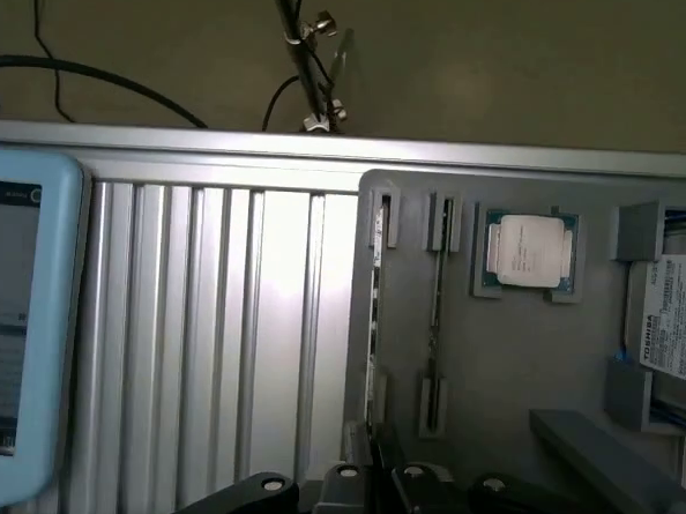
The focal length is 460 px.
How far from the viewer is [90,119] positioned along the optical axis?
3.899ft

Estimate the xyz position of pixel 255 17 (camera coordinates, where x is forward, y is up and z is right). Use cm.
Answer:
(118.5, 62.3, -22.8)

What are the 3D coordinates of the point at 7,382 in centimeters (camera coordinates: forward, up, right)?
(26.7, -7.6, -20.3)

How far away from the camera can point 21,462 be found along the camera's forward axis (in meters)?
0.26

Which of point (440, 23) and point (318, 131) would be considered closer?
point (318, 131)

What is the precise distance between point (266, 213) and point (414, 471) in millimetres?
217

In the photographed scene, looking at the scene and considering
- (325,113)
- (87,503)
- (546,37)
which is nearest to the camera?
(87,503)

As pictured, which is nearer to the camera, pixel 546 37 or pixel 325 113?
pixel 325 113

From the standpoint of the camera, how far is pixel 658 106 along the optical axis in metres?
1.14

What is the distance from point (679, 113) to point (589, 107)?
220mm

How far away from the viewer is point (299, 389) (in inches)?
11.78

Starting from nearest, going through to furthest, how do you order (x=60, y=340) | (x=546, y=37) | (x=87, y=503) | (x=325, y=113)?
(x=60, y=340)
(x=87, y=503)
(x=325, y=113)
(x=546, y=37)

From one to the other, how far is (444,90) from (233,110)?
54.0 cm

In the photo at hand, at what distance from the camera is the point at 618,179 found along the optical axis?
0.30 m

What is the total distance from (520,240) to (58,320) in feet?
0.92

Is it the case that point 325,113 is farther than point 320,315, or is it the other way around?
point 325,113

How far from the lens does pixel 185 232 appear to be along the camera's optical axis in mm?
299

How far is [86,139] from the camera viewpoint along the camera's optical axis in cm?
30.1

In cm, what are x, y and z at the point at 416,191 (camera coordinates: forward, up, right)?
(28.6, 4.1, 4.6)

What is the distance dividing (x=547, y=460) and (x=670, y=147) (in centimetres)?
116.6

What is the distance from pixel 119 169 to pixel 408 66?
1.01m

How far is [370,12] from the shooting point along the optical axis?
1.16 m

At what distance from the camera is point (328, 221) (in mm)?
297
